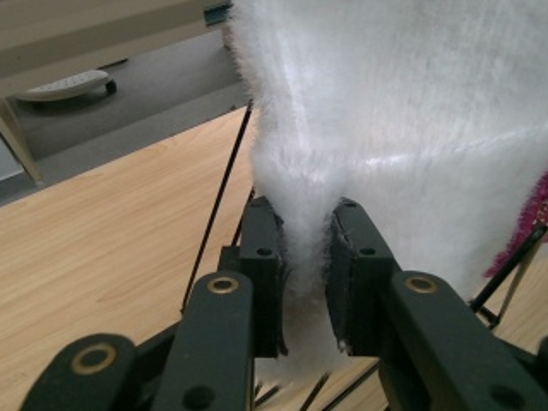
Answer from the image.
By how much does the camera's distance to the spot at (197,19) exceed its distance to the spot at (377,213)? Answer in centimeters.
Answer: 128.4 centimetres
In terms of distance to the camera, which is greater: the spot at (492,16) or the spot at (81,154)?
Answer: the spot at (81,154)
How far is the spot at (303,77) from me, looking through this camera? Answer in centimeters.
Answer: 8.9 centimetres
So how far is the spot at (81,154) from the spot at (416,115)? Answer in centimeters.
Answer: 154.8 centimetres
Is the camera more than 8 centimetres away from the spot at (514,175)?
Answer: yep
How distant is the spot at (377,213) from the spot at (492,16)? Answer in centimeters.
Answer: 5.9 centimetres
